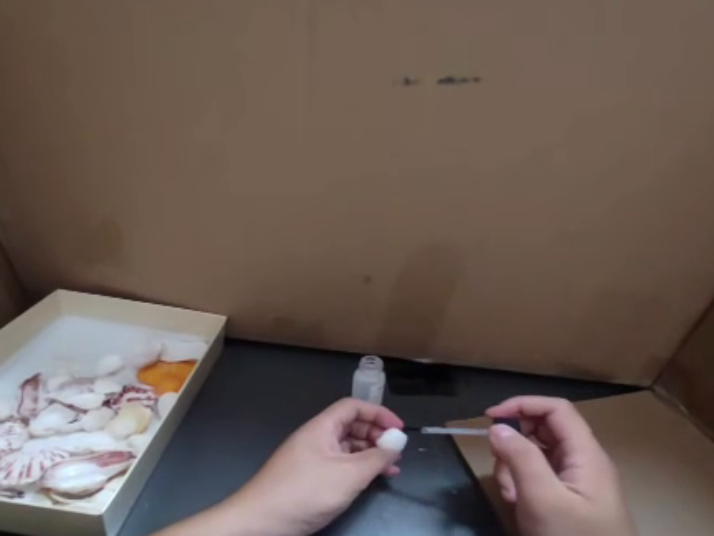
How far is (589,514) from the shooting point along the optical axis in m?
0.240

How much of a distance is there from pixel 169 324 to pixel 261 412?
0.148 m

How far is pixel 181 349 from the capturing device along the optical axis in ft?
1.497

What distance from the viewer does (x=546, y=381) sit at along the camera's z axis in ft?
1.579

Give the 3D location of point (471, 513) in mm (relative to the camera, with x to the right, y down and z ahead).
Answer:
(74, 210, 322)

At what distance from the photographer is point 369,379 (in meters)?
0.380

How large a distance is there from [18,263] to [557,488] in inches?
18.56

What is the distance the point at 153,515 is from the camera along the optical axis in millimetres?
321

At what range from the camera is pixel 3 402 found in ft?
1.179

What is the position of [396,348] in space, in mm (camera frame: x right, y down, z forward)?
(33, 93, 446)

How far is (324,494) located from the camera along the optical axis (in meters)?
0.258

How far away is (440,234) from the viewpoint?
0.398 metres

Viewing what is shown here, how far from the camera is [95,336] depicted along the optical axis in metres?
0.454

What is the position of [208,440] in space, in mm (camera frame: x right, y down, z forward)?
(-118, 181, 388)
